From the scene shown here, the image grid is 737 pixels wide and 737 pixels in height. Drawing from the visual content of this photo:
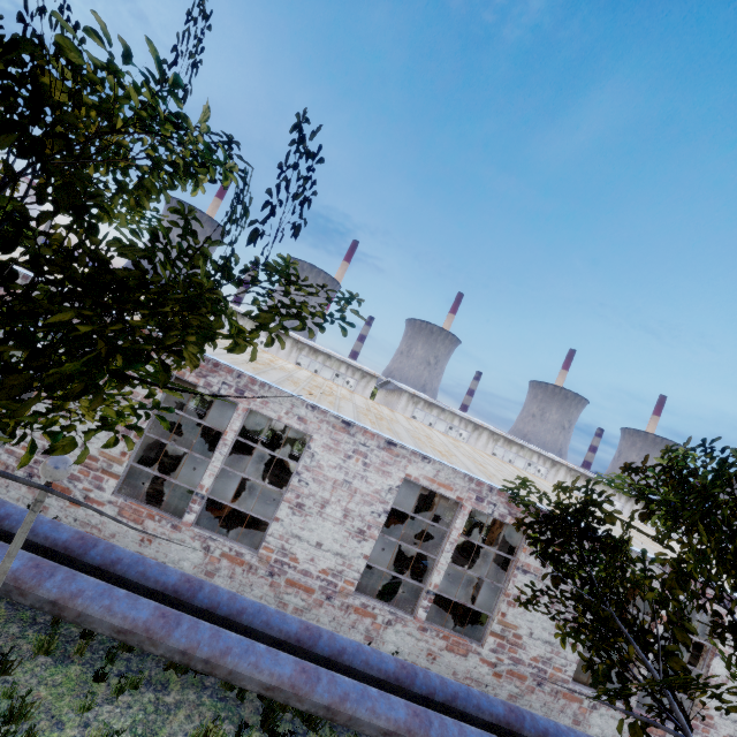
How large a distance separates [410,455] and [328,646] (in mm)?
4329

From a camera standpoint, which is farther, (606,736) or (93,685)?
(606,736)

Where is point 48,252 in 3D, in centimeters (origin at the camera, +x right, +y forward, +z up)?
(-275, 317, 100)

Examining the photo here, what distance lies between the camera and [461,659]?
9.38 m

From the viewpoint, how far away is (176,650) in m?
5.56

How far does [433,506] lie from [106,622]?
15.5 metres

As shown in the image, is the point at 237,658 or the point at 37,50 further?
the point at 237,658

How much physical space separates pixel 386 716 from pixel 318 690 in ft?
3.91

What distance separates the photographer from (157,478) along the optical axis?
1297 centimetres

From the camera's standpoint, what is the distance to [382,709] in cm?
594

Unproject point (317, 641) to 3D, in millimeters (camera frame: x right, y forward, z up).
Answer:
(-952, 6844, -5079)

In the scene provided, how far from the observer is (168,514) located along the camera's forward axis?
891 centimetres

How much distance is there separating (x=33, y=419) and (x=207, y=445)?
52.7ft

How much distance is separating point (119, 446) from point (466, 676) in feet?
33.9

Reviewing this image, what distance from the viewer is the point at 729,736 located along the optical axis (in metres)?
10.1

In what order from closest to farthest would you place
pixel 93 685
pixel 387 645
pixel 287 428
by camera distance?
pixel 93 685
pixel 387 645
pixel 287 428

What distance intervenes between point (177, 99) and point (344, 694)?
811 cm

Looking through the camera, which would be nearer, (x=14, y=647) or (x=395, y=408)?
(x=14, y=647)

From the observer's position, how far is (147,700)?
5719mm

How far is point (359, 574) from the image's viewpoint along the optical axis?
9195 mm

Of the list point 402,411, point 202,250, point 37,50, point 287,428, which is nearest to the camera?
point 37,50

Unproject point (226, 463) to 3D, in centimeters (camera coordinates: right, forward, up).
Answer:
(-686, 1778, -458)

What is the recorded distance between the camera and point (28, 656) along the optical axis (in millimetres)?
5559
